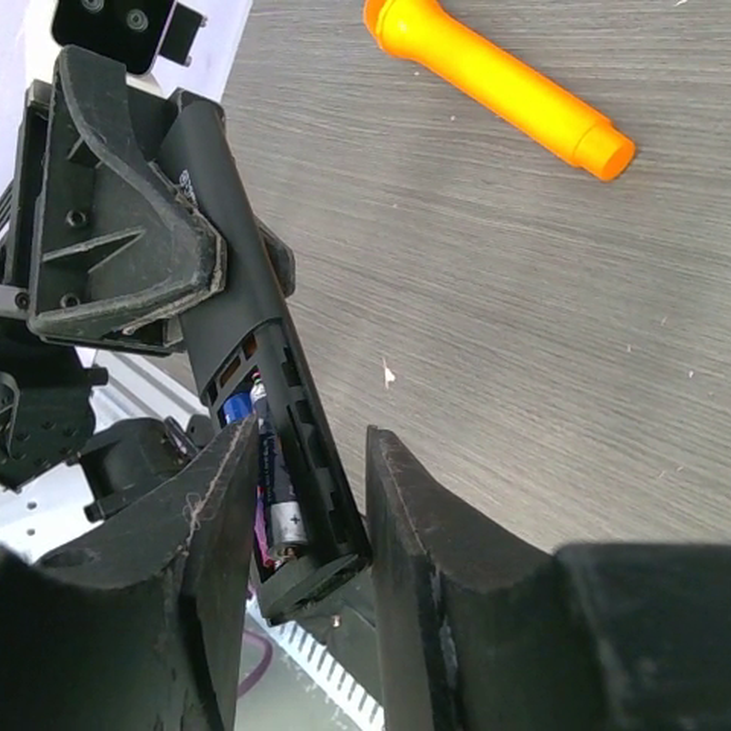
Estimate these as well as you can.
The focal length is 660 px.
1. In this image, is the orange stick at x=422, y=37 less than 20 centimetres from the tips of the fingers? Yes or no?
no
